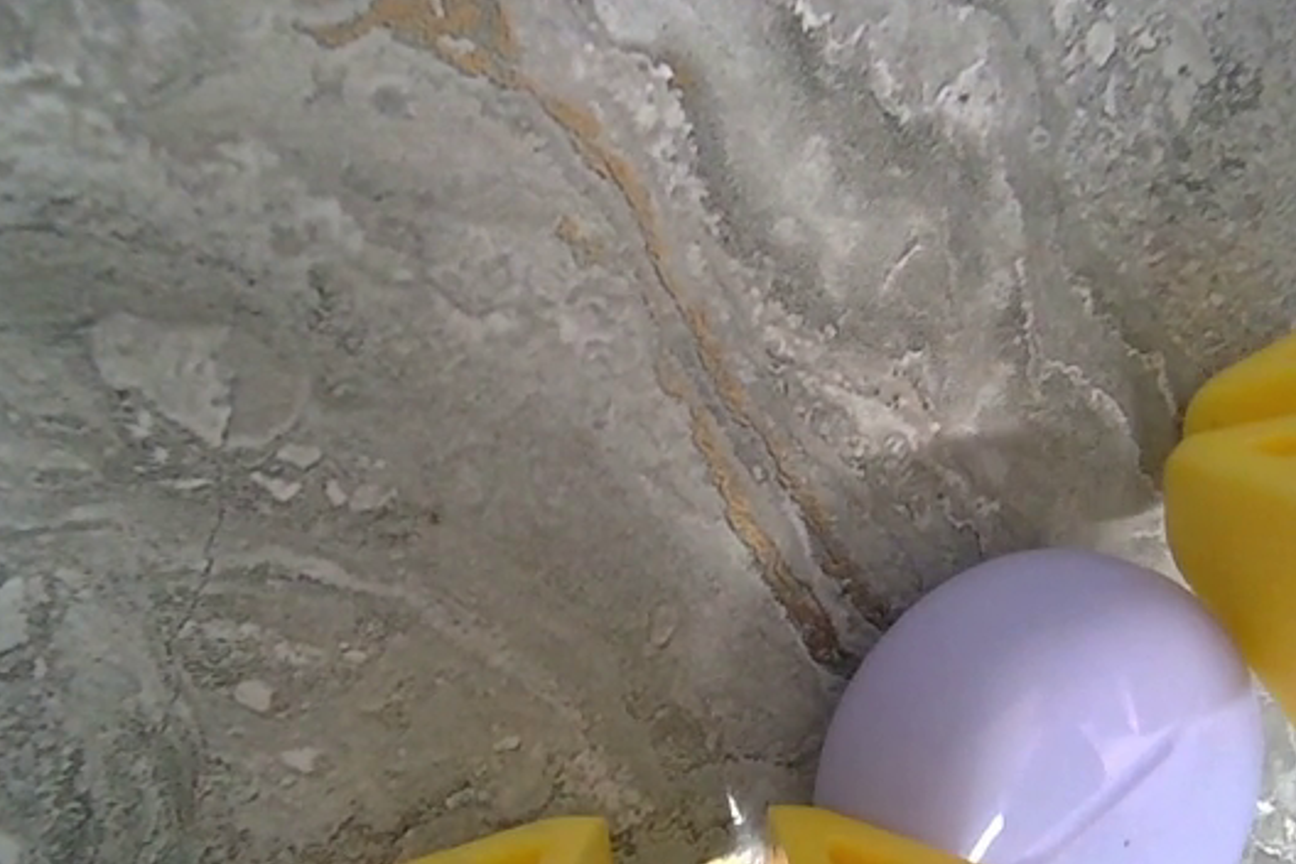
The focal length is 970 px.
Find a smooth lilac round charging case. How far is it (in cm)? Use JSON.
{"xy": [1054, 727], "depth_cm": 8.5}
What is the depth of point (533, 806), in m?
0.089
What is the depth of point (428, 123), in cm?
7.4
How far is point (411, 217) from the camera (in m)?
0.075
